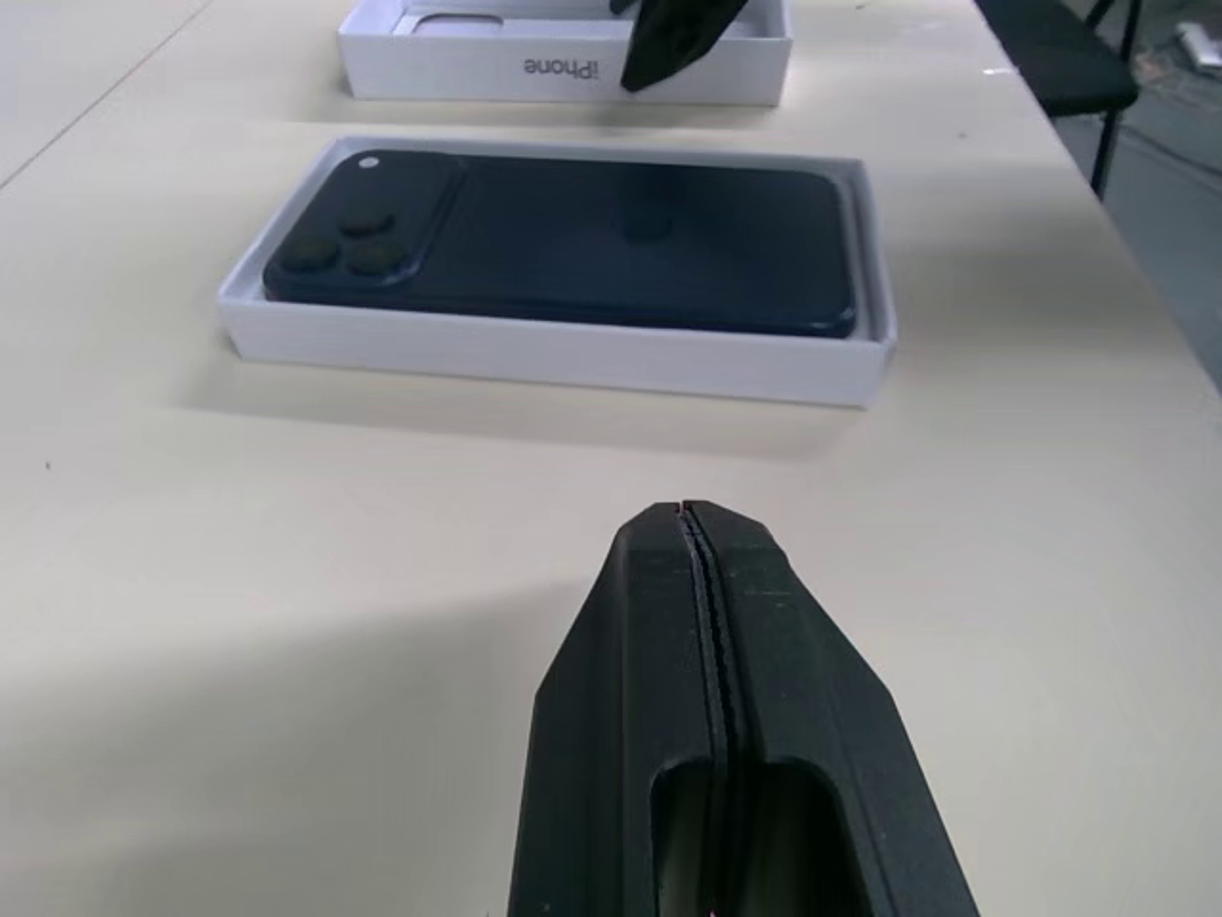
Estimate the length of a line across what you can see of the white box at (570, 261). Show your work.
True span ≈ 16.4 cm
Endpoints: (259, 237), (889, 286)
Apparent span = √((889 - 259)² + (286 - 237)²) = 632 px
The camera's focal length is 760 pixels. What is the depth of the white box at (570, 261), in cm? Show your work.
Distance from the camera = focal length · true span / apparent span = 760 · 16.4 / 632 = 19.7 cm
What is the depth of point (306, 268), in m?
0.188
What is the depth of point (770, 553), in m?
0.077
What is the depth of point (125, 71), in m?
0.295
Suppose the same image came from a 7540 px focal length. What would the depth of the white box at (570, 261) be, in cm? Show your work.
Distance from the camera = focal length · true span / apparent span = 7540 · 16.4 / 632 = 195.7 cm
